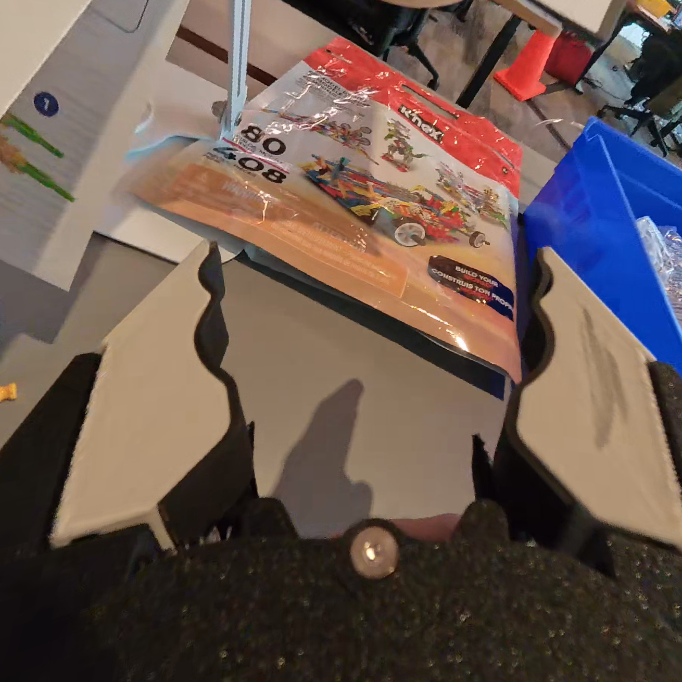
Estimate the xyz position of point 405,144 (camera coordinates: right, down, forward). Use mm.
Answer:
(59, -179, 351)

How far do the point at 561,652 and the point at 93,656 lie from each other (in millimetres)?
48

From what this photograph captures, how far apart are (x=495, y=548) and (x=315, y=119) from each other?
0.352 m

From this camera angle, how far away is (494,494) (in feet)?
0.739

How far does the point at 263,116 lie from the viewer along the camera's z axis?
30.5 centimetres

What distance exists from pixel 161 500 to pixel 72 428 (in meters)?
0.024

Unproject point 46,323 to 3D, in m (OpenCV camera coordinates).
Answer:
(-0.124, -0.011, 0.193)

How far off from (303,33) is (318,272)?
0.339m

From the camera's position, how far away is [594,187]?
27.7 cm

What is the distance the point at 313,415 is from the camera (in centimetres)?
21.5

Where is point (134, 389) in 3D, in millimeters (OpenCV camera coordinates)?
(-37, 8, 84)

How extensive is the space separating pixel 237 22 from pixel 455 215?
0.684ft

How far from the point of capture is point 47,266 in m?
0.153

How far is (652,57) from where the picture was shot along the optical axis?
9.319 ft

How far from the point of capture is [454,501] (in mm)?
219

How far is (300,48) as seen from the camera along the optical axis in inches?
15.34

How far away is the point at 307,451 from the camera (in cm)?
20.6

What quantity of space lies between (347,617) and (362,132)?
0.361 meters
